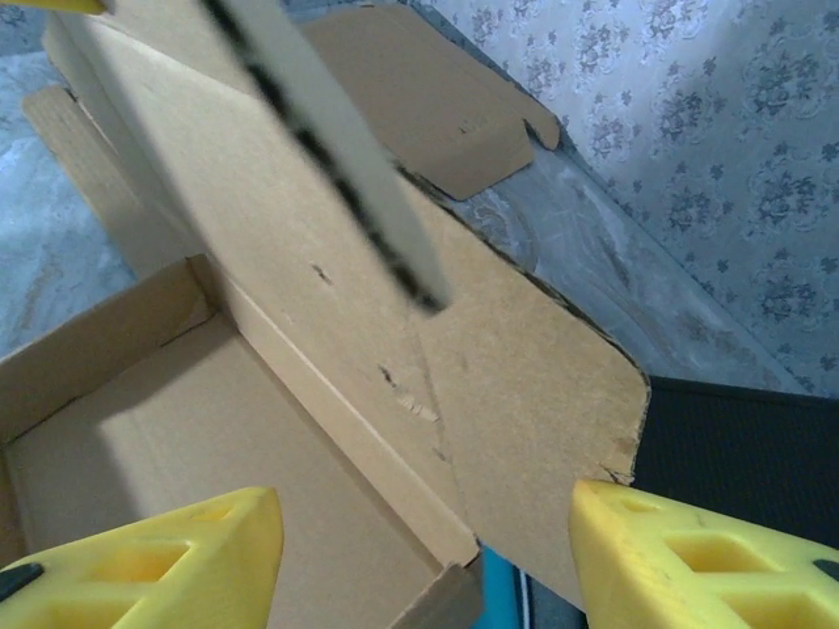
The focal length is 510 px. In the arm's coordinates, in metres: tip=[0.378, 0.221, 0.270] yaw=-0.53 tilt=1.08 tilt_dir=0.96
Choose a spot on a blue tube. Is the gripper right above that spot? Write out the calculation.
Blue tube: pixel (500, 573)
Spot straight below the gripper: (368, 620)
Gap right in the image ~ 0.075 m
Gap up in the image ~ 0.025 m
Image right, in the arm's axes = (cos(yaw), sin(yaw)) = (cos(-0.53), sin(-0.53)) = (0.863, -0.506)
Image up, in the arm's axes = (-sin(yaw), cos(yaw)) = (0.506, 0.863)
Move = gap right * image right + gap up * image up = 0.075 * (0.863, -0.506) + 0.025 * (0.506, 0.863) = (0.077, -0.016) m
Goal = tip + move = (0.378, 0.221) + (0.077, -0.016) = (0.455, 0.205) m
Distance to move = sqrt(0.077**2 + (-0.016)**2) = 0.079 m
Lined up (within 0.02 m)? 0.079 >= 0.02, so no
